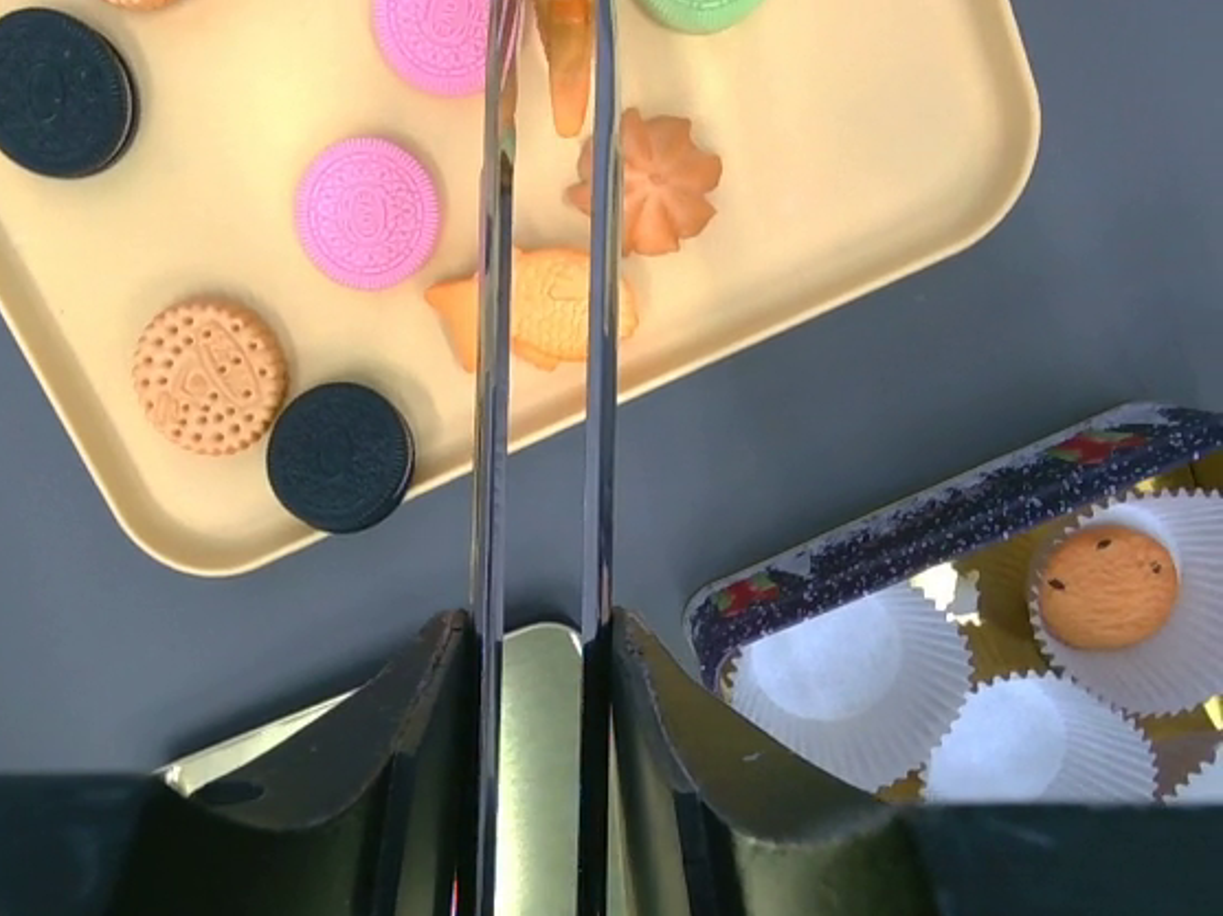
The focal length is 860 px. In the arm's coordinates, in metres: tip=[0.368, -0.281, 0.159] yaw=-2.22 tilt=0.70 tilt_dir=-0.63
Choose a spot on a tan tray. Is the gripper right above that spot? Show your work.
Tan tray: at (872, 192)
Going straight down, the gripper lands at: (549, 509)
Error right in the image ~ 0.099 m
Error up in the image ~ 0.098 m
Image right, in the arm's axes = (cos(yaw), sin(yaw)) = (cos(-2.22), sin(-2.22)) = (-0.605, -0.797)
Image up, in the arm's axes = (-sin(yaw), cos(yaw)) = (0.797, -0.605)
Move = error right * image right + error up * image up = 0.099 * (-0.605, -0.797) + 0.098 * (0.797, -0.605) = (0.018, -0.138) m
New position = tip + move = (0.368, -0.281) + (0.018, -0.138) = (0.386, -0.419) m
Length of the move = sqrt(0.018**2 + (-0.138)**2) = 0.139 m
Lined up (within 0.02 m)? 0.139 >= 0.02, so no
